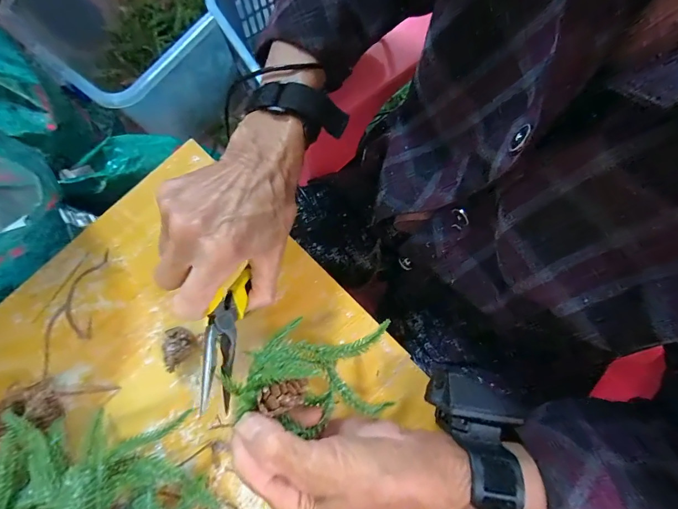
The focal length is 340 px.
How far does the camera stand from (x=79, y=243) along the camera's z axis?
31.8 centimetres

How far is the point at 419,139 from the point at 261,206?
0.544ft

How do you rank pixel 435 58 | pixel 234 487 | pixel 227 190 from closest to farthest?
pixel 227 190 → pixel 435 58 → pixel 234 487

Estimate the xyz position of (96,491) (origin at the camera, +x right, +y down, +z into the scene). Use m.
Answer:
(-0.164, 0.160, 0.230)

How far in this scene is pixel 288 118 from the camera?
0.802 feet

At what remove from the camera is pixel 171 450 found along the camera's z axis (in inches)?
11.27

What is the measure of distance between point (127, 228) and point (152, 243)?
30mm

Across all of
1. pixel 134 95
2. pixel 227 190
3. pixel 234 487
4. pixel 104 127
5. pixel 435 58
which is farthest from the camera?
pixel 104 127

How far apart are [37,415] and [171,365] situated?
0.110m

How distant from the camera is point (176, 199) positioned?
0.215m

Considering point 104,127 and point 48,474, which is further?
point 104,127

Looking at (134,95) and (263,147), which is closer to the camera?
(263,147)

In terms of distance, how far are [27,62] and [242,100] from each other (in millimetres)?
442

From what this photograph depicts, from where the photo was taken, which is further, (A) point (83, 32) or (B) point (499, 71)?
(A) point (83, 32)

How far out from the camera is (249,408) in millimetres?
203

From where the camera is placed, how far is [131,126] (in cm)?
76.9

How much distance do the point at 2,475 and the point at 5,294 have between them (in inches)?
6.93

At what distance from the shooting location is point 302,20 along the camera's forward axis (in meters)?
0.260

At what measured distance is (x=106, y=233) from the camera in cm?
31.9

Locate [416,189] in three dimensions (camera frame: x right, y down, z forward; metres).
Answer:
(0.072, -0.060, 0.314)

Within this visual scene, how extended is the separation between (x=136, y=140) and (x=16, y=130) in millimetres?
154

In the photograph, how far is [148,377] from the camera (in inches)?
11.71

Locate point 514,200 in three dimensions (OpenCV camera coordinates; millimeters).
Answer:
(117, -36, 227)
